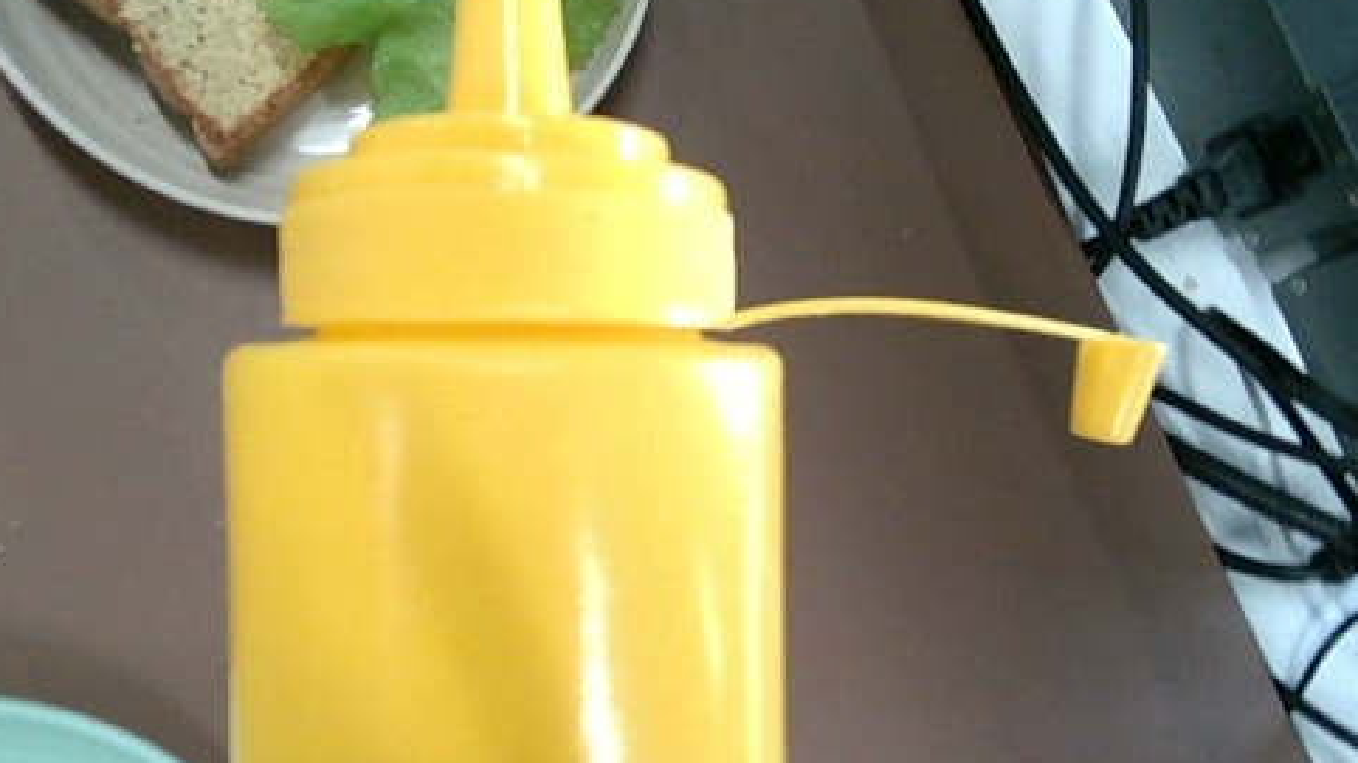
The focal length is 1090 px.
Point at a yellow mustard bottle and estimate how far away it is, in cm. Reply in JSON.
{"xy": [505, 482], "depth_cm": 8.0}
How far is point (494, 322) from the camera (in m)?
0.08
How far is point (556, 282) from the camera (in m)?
0.08
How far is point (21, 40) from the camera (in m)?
0.29
